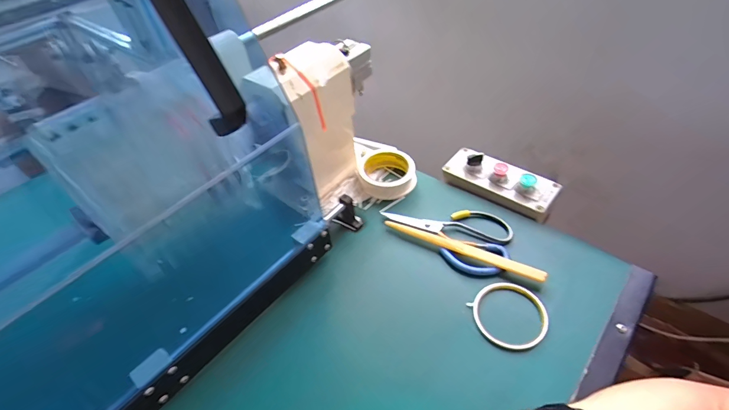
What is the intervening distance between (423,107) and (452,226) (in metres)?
1.137

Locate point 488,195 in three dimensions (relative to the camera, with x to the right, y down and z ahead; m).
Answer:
(0.204, -0.015, 0.605)

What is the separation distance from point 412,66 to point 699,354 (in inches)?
52.27

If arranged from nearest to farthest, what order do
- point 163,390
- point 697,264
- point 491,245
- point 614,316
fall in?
point 163,390, point 614,316, point 491,245, point 697,264

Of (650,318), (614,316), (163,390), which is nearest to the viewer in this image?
(163,390)

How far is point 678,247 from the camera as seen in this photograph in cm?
96.9

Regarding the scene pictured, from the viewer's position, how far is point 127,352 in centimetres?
50.2

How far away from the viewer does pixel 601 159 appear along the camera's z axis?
912mm

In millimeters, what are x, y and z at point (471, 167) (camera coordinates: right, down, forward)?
(182, -64, 626)

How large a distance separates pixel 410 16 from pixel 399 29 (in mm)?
92

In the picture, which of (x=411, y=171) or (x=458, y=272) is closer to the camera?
(x=458, y=272)

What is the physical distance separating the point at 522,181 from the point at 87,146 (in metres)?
0.674

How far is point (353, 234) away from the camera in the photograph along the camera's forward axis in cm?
57.8

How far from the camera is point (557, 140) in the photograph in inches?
37.73

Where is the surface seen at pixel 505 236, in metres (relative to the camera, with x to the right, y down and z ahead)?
(0.208, 0.047, 0.540)

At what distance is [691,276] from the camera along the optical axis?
3.487ft

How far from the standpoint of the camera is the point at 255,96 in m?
0.530

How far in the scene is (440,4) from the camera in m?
1.048

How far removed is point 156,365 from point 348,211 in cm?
32.1

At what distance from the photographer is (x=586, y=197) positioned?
1093 mm

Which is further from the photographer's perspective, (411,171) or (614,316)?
(411,171)

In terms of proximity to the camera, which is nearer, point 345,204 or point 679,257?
point 345,204

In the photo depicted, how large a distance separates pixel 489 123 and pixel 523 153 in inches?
6.75
